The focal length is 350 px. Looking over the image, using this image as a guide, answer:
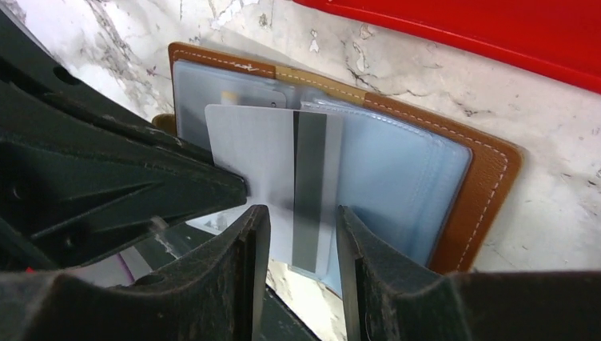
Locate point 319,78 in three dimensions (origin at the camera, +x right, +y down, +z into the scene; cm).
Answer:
(0.8, -3.7, 14.0)

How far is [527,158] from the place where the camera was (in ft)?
0.331

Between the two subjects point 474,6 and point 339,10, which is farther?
point 339,10

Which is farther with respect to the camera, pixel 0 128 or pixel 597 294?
pixel 0 128

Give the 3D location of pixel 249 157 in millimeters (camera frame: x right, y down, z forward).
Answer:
(-21, -6, 149)

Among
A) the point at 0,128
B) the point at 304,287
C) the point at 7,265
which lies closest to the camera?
the point at 0,128

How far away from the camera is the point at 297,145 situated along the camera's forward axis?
0.460 ft

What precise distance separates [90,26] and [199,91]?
0.595ft

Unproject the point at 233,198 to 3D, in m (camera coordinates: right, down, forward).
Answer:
(-0.029, 0.013, 0.155)

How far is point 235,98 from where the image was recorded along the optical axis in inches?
6.12

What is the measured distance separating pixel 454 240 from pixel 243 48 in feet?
0.416

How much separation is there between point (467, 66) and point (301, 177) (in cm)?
7.6

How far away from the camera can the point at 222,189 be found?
15.0cm

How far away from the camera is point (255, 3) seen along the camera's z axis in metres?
0.155

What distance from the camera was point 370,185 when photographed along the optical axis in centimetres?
13.3

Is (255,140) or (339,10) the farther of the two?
(255,140)

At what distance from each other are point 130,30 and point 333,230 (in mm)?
195

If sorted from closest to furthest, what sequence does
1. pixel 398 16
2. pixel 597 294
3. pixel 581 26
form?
1. pixel 597 294
2. pixel 581 26
3. pixel 398 16

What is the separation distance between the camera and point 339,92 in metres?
0.134

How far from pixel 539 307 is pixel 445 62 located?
9.4 cm

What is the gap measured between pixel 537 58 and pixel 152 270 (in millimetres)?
367

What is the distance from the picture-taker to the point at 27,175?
0.410 feet

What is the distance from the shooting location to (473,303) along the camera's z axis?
0.031 meters
